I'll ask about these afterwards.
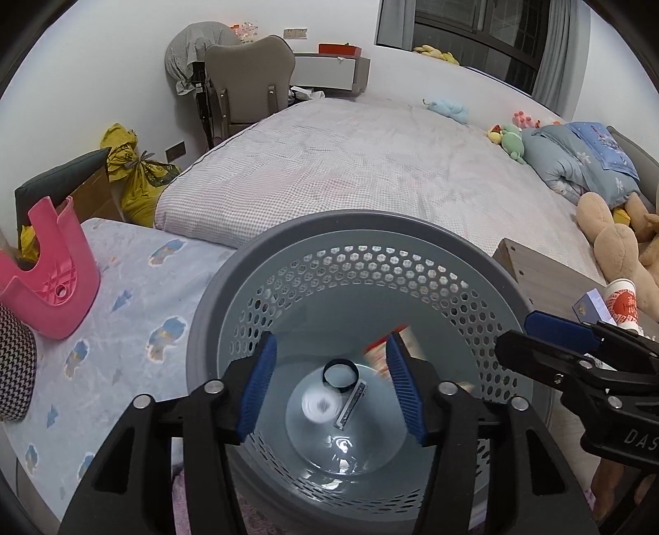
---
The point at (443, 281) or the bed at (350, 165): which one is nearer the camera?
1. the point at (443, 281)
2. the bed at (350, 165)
1
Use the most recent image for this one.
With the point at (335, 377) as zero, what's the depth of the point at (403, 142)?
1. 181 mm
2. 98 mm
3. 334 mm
3
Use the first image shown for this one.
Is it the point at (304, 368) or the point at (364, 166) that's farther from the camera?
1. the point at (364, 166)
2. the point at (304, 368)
1
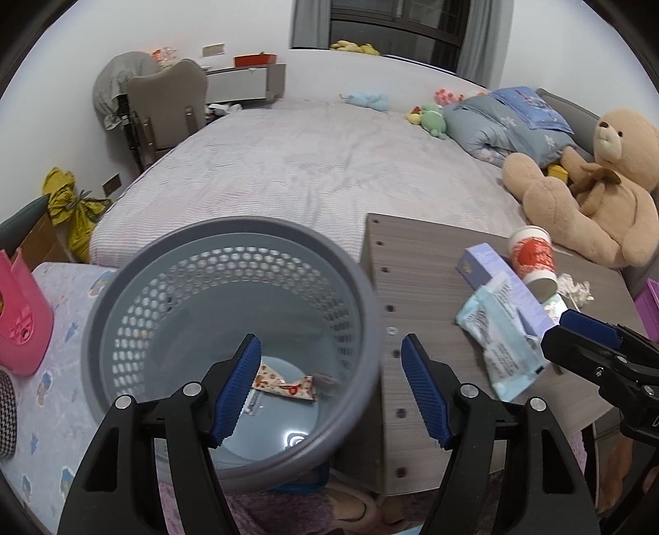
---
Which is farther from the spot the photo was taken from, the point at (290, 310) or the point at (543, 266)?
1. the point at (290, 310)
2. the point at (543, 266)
1
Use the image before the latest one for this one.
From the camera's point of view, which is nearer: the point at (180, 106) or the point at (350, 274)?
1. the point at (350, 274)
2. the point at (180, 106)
1
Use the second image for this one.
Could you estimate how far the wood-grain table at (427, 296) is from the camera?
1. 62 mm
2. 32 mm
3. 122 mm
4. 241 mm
4
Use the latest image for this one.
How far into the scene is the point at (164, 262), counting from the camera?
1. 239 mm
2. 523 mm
1
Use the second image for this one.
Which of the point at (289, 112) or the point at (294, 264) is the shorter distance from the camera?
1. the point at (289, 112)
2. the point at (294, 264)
2
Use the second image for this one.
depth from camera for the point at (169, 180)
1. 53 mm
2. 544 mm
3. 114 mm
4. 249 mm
2
